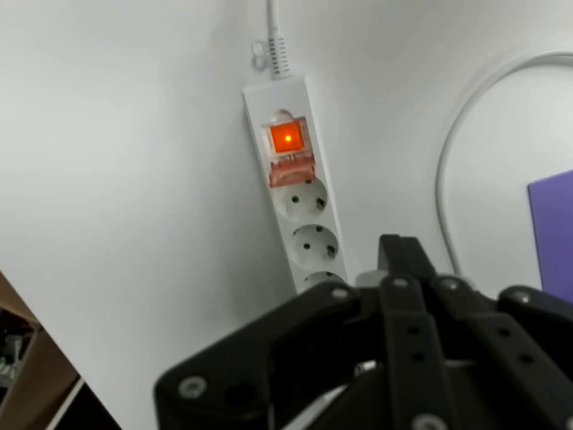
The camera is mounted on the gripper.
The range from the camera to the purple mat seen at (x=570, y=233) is 36 cm.
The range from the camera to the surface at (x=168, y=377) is 9 cm.
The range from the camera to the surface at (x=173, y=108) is 35 cm.
